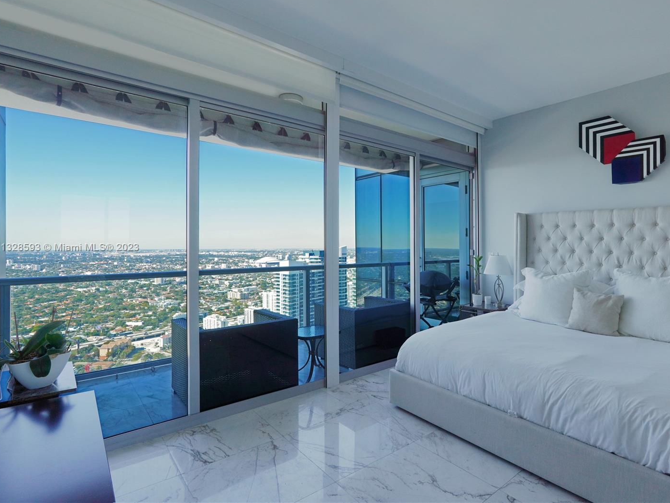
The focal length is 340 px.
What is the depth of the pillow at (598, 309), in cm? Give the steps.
Opposite edges: (571, 309), (619, 316)
True size ≈ 42.7 cm
Size in pixels = √((619 − 571)² + (316 − 309)²) = 49 px
Depth = focal length × true size ÷ size in pixels = 340 × 42.7 ÷ 49 = 296.3 cm
